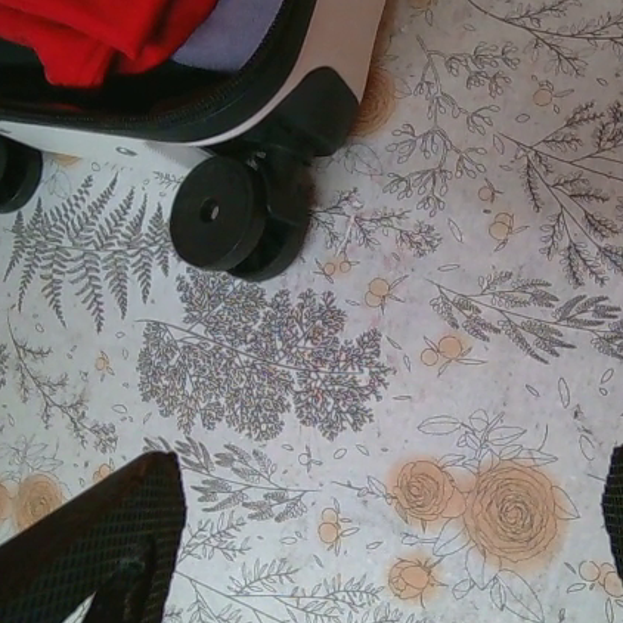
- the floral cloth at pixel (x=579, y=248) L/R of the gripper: right
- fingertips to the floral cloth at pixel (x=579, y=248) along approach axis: 17.0cm
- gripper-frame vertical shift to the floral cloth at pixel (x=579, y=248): down by 3.2cm
